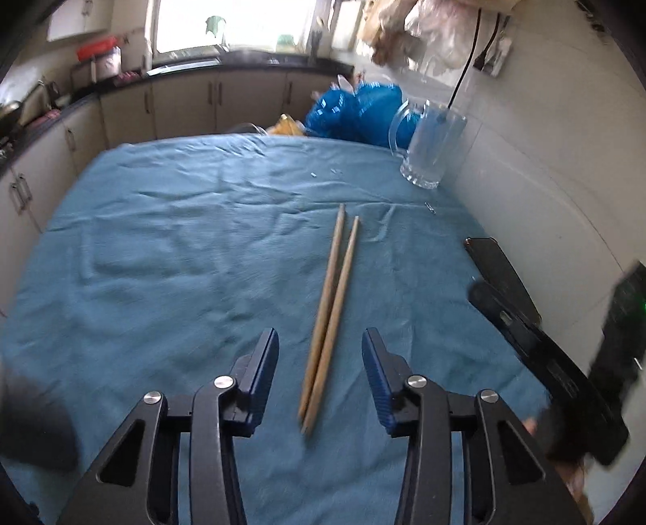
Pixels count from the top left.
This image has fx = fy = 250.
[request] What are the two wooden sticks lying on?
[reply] A blue cloth
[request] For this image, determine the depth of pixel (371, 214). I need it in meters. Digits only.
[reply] 0.307
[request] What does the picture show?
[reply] A robot gripper is over a table with a blue cloth in a kitchen, with two wooden sticks, a glass mug, a phone and blue plastic bags on or around the table.
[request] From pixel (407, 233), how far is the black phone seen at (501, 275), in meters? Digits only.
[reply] 0.154
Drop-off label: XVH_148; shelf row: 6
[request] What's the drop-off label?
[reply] XVH_148
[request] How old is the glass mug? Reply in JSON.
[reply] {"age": null, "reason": "can't tell from the photo"}
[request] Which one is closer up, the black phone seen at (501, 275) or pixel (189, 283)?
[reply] pixel (189, 283)
